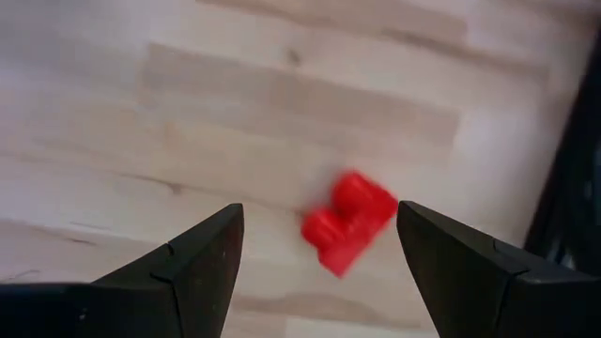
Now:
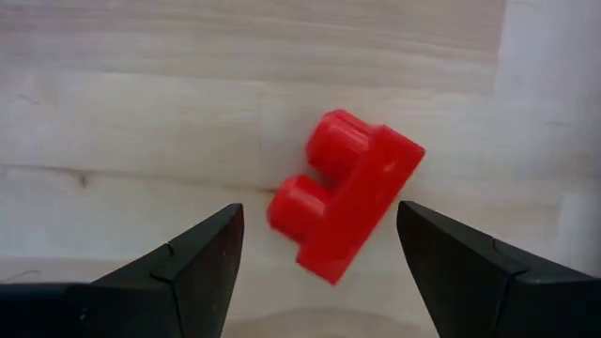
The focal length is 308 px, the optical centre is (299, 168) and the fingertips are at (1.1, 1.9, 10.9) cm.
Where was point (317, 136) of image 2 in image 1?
[340, 186]
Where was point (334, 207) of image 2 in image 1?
[347, 231]
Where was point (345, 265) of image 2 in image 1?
[349, 266]
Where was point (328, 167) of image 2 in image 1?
[345, 206]
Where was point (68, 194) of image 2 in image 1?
[164, 199]
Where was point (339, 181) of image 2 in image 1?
[351, 216]
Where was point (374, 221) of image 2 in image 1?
[372, 241]
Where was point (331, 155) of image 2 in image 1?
[348, 199]
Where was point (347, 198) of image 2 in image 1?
[356, 226]
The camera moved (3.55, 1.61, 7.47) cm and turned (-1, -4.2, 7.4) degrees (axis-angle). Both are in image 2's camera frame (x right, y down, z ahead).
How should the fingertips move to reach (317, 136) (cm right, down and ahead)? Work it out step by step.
In image 1: (340, 186)
Lens distortion: small
With the camera's turn undone = (340, 186) rotated by (1, 4.2, -7.4) degrees = (365, 174)
Parallax in x = 365 − 317 = 48 px
Pixels from centre = 365 − 299 = 66 px
Depth = (focal length × move right − pixels from centre × move ahead) ÷ parallax = (308 × 3.55 − 66 × 7.47) ÷ 48 = (1093.4 − 493.02) ÷ 48 = 600.38 ÷ 48 = 12.5 cm
Right of the camera = (x − centre x) × depth ÷ focal length = (317 − 299) × 12.5 ÷ 308 = 0.7 cm
Down from the camera = (y − centre y) × depth ÷ focal length = (136 − 168) × 12.5 ÷ 308 = -1.3 cm
Offset = (right, down, depth) − fingertips = (0.7, -1.3, 12.5) − (1.1, 1.9, 10.9) = (-0.4, -3.2, 1.6) cm
Is that point where the fingertips would close? no
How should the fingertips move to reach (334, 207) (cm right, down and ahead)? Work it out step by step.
In image 1: (347, 231)
Lens distortion: small
With the camera's turn undone = (347, 231) rotated by (1, 4.2, -7.4) degrees = (378, 218)
Parallax in x = 378 − 334 = 44 px
Pixels from centre = 378 − 299 = 79 px
Depth = (focal length × move right − pixels from centre × move ahead) ÷ parallax = (308 × 3.55 − 79 × 7.47) ÷ 44 = (1093.4 − 590.13) ÷ 44 = 503.27 ÷ 44 = 11.4 cm
Right of the camera = (x − centre x) × depth ÷ focal length = (334 − 299) × 11.4 ÷ 308 = 1.3 cm
Down from the camera = (y − centre y) × depth ÷ focal length = (207 − 168) × 11.4 ÷ 308 = 1.4 cm
Offset = (right, down, depth) − fingertips = (1.3, 1.4, 11.4) − (1.1, 1.9, 10.9) = (0.2, -0.5, 0.5) cm
Is that point where the fingertips would close? maybe
